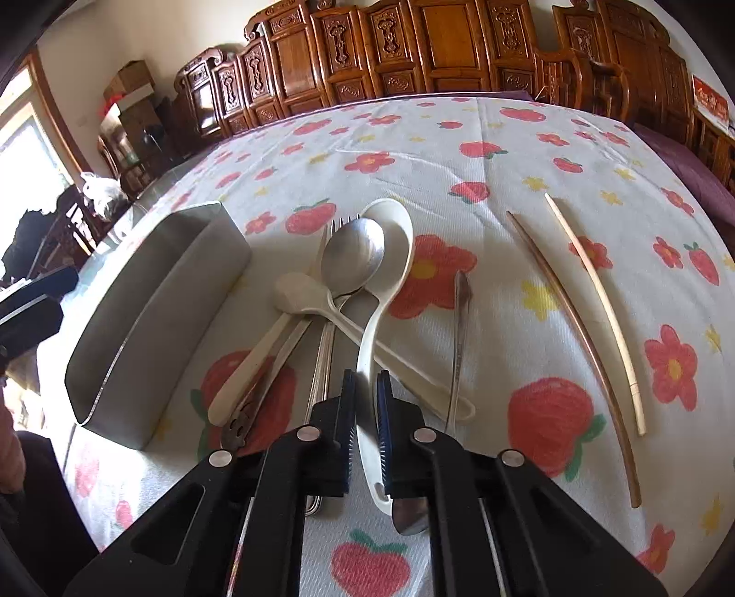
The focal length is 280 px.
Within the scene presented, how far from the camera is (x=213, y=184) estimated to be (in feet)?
1.352

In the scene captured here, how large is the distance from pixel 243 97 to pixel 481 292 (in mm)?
1652

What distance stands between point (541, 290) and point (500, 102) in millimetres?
450

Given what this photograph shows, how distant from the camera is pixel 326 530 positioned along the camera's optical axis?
0.098 metres

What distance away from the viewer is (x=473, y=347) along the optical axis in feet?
0.443

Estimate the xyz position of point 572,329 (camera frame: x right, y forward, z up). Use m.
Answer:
(0.112, 0.124, -0.011)

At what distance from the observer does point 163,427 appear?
149 millimetres

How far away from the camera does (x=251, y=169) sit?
387mm

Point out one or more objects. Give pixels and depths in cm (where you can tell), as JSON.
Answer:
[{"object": "fork", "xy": [340, 223]}, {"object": "thin metal spoon", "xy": [460, 322], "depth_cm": 14.6}, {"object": "tray", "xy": [152, 312], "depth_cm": 14.4}, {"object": "white ladle spoon", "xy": [391, 239], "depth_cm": 15.9}, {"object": "small beige spoon", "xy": [294, 294], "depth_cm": 17.2}]

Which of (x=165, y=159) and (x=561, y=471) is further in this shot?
(x=165, y=159)

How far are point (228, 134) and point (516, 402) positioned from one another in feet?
5.942

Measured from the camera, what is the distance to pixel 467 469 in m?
0.062

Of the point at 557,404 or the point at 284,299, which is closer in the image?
the point at 557,404

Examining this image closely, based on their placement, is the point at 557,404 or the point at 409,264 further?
the point at 409,264

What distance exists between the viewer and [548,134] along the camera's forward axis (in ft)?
0.861

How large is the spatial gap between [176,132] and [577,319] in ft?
7.348

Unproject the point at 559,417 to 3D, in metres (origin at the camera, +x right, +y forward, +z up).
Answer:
(0.090, 0.102, -0.050)

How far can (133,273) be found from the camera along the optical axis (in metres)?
0.214
